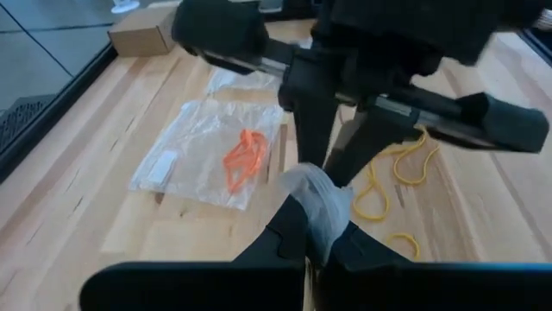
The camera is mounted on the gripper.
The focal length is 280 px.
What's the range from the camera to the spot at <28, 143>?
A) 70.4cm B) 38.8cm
B
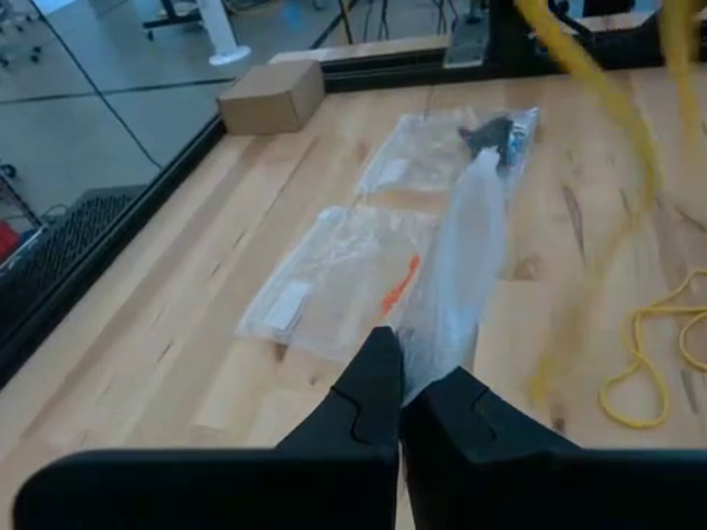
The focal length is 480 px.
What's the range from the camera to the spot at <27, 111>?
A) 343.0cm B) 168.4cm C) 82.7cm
A
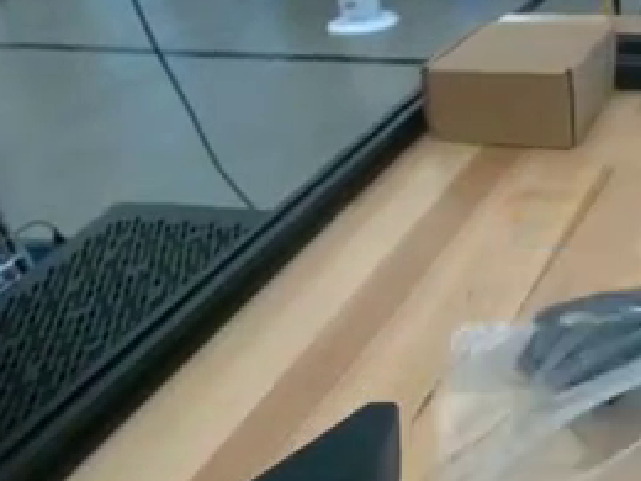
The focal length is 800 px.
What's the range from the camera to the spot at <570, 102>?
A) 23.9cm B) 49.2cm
B
